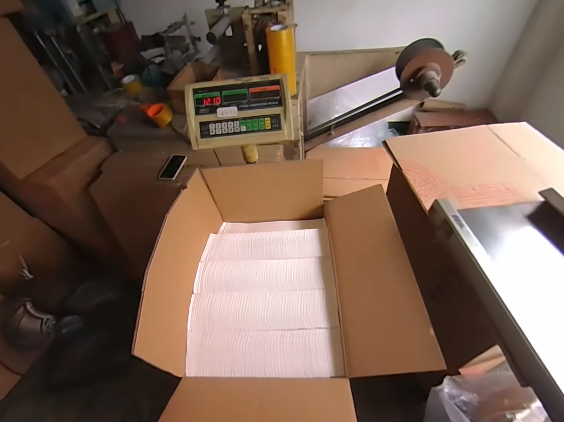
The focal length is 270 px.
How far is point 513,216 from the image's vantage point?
65.3 centimetres

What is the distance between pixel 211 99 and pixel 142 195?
0.807 metres

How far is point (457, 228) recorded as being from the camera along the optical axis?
586 millimetres

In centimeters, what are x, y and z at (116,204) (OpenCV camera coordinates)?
(-78.0, -3.2, 127.1)

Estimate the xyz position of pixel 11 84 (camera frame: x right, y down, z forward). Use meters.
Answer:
(-1.010, -0.474, 1.012)

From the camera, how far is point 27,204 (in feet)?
4.286

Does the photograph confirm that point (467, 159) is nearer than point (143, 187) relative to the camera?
Yes

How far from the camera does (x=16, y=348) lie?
1199 millimetres

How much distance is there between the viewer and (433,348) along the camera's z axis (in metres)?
0.502

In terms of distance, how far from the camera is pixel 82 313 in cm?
124.5

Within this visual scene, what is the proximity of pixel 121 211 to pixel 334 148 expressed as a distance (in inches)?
58.03

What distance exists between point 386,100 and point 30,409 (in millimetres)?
2429

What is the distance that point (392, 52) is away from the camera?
1547 mm

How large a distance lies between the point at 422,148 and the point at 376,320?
0.581 m

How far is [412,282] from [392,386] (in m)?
0.786

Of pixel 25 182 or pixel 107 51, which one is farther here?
pixel 107 51

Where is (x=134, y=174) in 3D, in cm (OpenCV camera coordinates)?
(-70.1, -17.1, 128.3)

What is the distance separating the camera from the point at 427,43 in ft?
4.417

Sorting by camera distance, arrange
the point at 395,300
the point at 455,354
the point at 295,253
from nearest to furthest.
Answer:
1. the point at 395,300
2. the point at 295,253
3. the point at 455,354

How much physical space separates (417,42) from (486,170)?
906 mm

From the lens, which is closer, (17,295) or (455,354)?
(455,354)

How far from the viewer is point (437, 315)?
928 millimetres

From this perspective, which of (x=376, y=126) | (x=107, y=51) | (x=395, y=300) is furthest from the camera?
(x=376, y=126)
